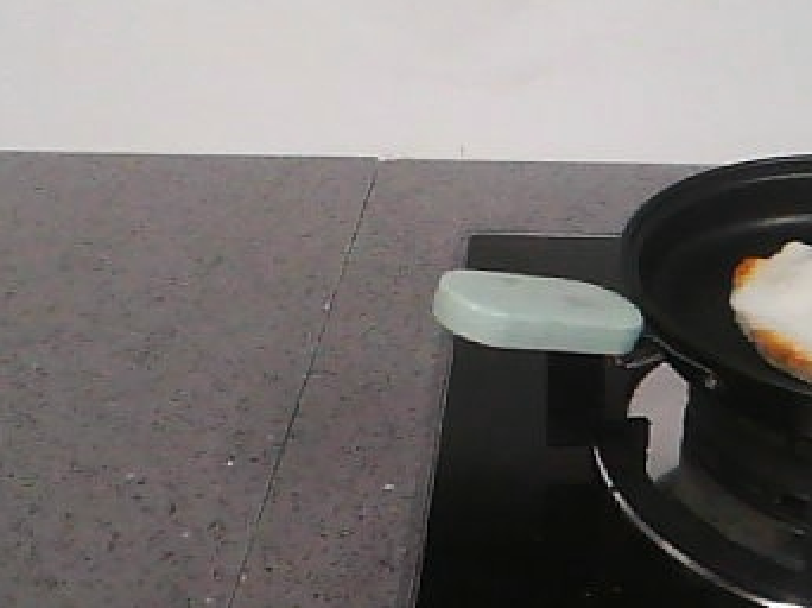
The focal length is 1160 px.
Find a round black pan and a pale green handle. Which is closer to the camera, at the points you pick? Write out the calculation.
Round black pan: at (703, 224), depth ≈ 44.9 cm
Pale green handle: at (492, 307), depth ≈ 31.5 cm
Comparison: 31.5 < 44.9
Closer to the camera: pale green handle
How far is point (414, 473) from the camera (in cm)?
43.9
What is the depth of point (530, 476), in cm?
43.2
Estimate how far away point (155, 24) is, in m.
0.67
